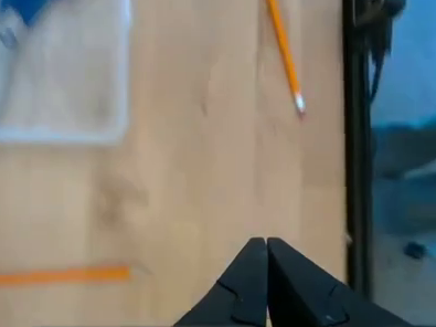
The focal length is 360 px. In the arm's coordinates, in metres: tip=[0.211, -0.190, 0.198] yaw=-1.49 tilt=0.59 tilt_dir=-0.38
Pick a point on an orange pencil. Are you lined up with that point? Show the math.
Orange pencil: pixel (12, 278)
Spot straight below the gripper: (173, 258)
Error right in the image ~ -0.123 m
Error up in the image ~ -0.015 m
Image right, in the arm's axes = (cos(yaw), sin(yaw)) = (cos(-1.49), sin(-1.49)) = (0.081, -0.997)
Image up, in the arm's axes = (-sin(yaw), cos(yaw)) = (0.997, 0.081)
Move = error right * image right + error up * image up = -0.123 * (0.081, -0.997) + (-0.015) * (0.997, 0.081) = (-0.025, 0.121) m
Target = tip + move = (0.211, -0.190) + (-0.025, 0.121) = (0.186, -0.069) m
Length of the move = sqrt((-0.025)**2 + 0.121**2) = 0.124 m
Lined up (within 0.02 m)? 0.124 >= 0.02, so no
